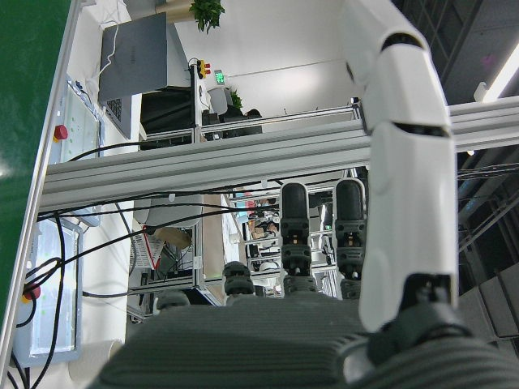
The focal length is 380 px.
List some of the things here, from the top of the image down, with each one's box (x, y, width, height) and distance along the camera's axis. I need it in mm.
1. gray laptop: [98, 13, 70, 126], 1196 mm
2. aluminum profile beam: [41, 96, 478, 116], 507 mm
3. red emergency stop button: [22, 284, 19, 19], 644 mm
4. white paper roll: [68, 340, 54, 41], 832 mm

